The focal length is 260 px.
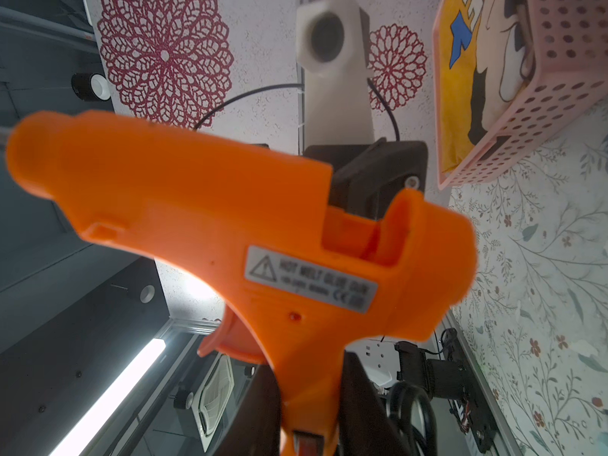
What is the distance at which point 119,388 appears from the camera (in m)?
0.778

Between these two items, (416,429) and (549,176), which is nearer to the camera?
(416,429)

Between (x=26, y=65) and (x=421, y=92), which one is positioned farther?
(x=26, y=65)

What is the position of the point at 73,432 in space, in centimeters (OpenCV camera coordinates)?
(-58.2, 48.2, 66.5)

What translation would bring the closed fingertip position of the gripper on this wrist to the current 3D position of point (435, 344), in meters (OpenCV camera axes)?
(0.319, 0.216, 0.523)

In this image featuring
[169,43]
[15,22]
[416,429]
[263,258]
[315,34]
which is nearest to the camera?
[263,258]

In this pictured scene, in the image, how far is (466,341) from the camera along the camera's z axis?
0.506 meters

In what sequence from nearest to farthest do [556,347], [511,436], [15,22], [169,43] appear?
1. [556,347]
2. [511,436]
3. [169,43]
4. [15,22]

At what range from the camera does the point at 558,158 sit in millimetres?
292

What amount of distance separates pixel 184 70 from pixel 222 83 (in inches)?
4.29

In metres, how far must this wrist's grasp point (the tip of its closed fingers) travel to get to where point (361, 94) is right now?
0.135

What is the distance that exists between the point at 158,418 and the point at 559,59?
3.248 meters

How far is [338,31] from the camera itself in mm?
131

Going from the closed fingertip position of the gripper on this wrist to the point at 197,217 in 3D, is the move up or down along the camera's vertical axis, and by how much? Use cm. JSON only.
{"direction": "up", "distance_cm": 5.1}

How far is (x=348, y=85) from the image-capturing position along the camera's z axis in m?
0.144

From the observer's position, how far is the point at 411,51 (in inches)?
22.48

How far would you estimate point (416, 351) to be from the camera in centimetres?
51.9

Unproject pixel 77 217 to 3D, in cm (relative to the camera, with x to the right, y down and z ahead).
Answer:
(-5.5, -0.3, 6.3)

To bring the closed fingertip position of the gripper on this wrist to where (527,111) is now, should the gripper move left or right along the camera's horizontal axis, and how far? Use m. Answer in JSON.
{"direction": "right", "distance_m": 0.232}

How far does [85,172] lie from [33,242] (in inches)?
127.74

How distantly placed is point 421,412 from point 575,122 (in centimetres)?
36.6

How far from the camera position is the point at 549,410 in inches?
11.67

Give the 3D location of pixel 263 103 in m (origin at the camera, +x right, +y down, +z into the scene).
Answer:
(-0.108, -0.312, 0.679)

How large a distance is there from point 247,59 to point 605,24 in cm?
63.8

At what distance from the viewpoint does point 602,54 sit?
210 mm

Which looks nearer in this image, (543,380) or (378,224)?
(378,224)

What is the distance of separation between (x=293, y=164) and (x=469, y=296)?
1.872 feet
